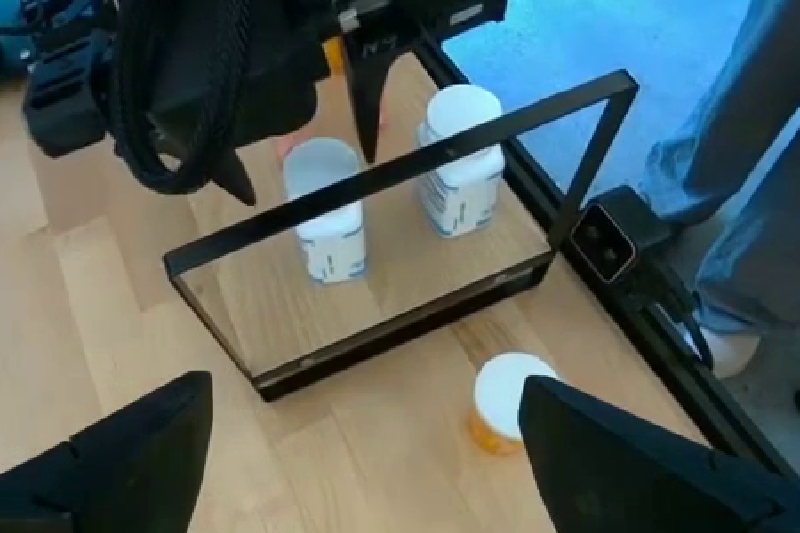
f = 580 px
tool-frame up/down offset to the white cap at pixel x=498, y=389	3.5 in down
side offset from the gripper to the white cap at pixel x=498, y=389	3.3 in to the right
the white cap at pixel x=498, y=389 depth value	11.7 in
